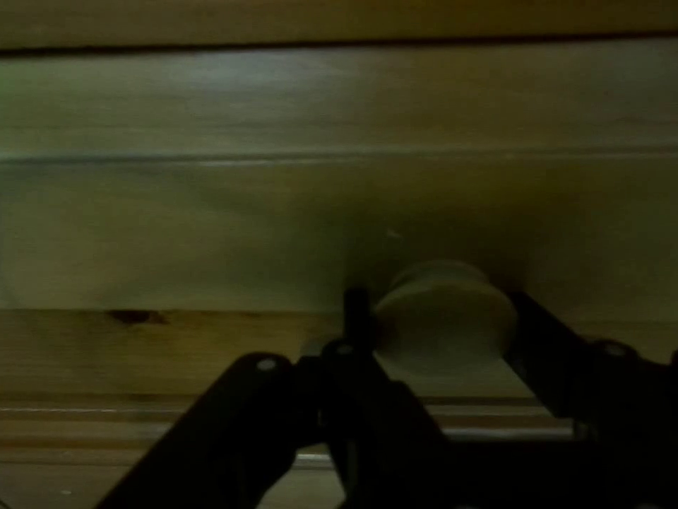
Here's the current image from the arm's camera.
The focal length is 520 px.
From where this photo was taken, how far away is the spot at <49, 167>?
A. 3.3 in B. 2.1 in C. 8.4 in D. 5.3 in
D. 5.3 in

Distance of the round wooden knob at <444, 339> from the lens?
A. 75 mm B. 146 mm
B. 146 mm

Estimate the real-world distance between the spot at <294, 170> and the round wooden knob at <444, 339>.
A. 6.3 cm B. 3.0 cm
A. 6.3 cm

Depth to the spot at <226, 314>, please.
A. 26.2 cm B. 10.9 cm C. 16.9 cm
C. 16.9 cm

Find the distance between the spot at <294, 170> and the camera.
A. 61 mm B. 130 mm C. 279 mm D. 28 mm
B. 130 mm

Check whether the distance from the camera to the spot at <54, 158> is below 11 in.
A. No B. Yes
B. Yes

